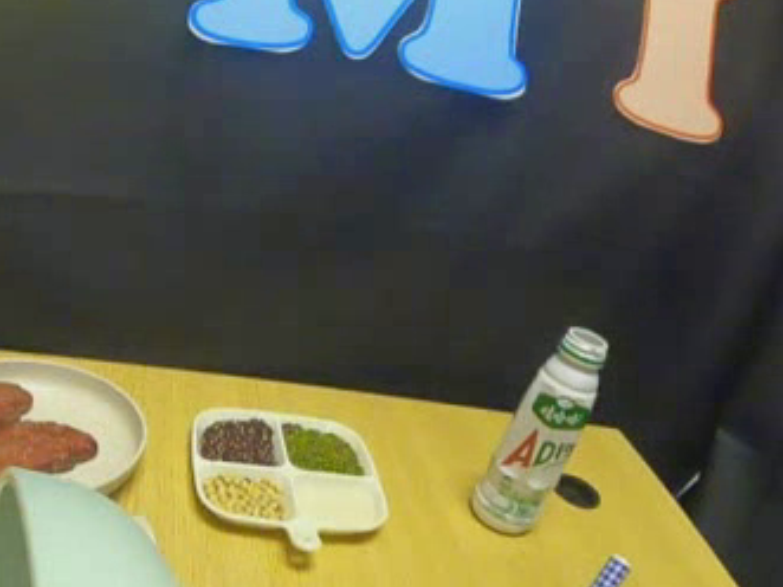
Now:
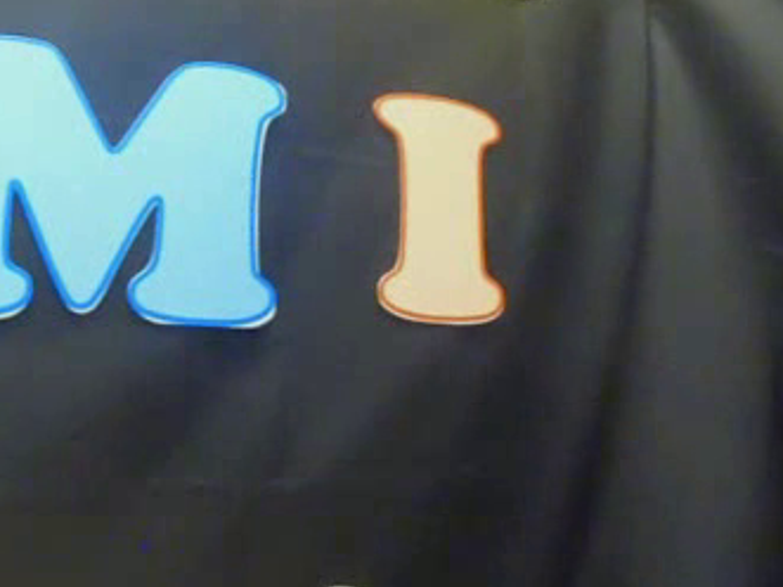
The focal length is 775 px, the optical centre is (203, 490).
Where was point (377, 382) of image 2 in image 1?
[604, 174]
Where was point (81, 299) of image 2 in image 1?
[356, 47]
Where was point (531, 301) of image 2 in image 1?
[742, 141]
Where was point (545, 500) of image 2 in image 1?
[725, 320]
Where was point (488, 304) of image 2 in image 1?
[709, 128]
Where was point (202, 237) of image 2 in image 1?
[469, 16]
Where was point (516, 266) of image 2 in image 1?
[736, 106]
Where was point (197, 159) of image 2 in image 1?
out of view
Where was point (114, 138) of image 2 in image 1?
out of view
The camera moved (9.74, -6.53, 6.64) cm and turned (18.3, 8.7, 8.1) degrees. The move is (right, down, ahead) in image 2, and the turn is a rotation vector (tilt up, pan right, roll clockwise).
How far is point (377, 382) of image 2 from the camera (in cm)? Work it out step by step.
Match in image 1: (604, 174)
Lens distortion: too large to triangulate
Depth: about 77.8 cm
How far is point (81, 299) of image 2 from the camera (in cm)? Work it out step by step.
Match in image 1: (356, 47)
Lens distortion: too large to triangulate
Depth: about 66.1 cm
